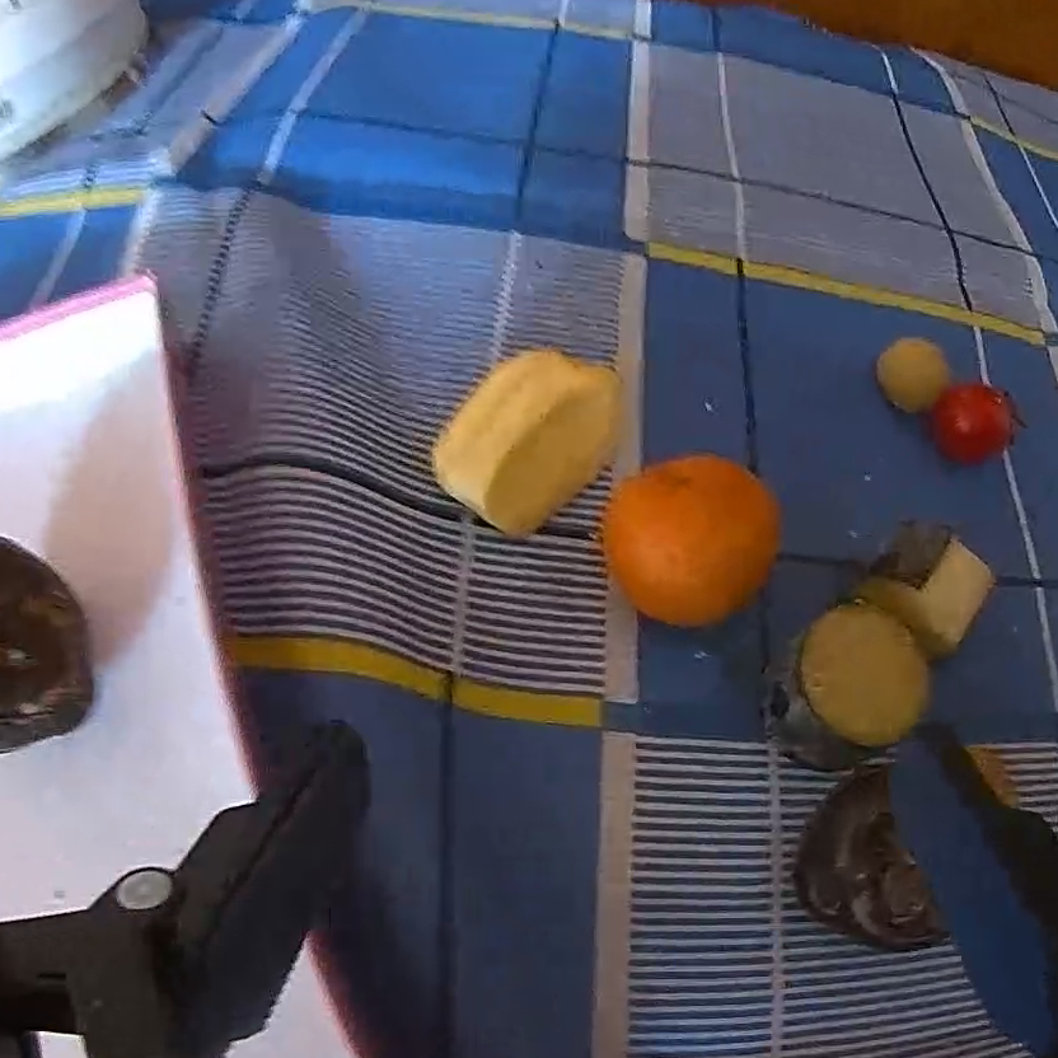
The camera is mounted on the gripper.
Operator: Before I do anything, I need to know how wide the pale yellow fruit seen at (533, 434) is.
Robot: Approx. 1.8 inches
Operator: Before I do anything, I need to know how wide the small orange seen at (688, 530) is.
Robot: Approx. 1.6 inches
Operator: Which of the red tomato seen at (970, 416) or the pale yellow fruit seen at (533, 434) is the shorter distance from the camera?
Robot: The pale yellow fruit
